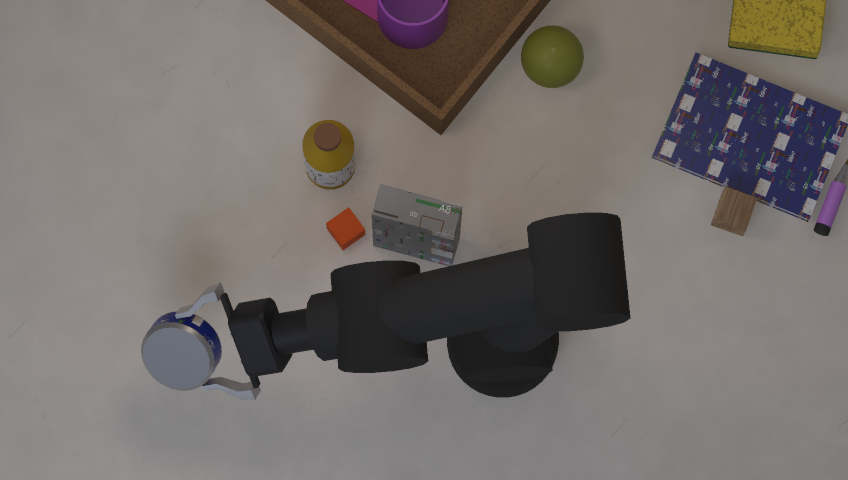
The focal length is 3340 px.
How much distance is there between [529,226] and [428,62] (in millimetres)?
505

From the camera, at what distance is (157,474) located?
3.80 m

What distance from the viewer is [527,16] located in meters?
3.84

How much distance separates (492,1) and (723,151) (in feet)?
1.06

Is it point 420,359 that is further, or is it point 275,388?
point 275,388

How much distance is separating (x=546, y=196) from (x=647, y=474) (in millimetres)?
342

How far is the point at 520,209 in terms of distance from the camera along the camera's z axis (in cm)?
386.0

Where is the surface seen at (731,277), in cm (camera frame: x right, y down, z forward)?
(35.4, 4.3, 384.5)

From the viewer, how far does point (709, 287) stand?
151.30 inches

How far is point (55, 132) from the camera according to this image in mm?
3875

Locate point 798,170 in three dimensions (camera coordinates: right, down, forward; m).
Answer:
(0.432, -0.080, 3.856)

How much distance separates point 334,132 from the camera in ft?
12.22

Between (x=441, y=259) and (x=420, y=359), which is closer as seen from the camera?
(x=420, y=359)

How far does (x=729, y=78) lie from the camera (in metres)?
3.88

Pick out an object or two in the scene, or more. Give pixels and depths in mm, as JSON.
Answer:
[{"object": "marker", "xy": [832, 202], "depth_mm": 3845}, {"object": "bottle", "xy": [329, 154], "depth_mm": 3742}]

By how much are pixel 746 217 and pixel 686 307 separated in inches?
4.91

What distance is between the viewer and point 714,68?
387.9cm
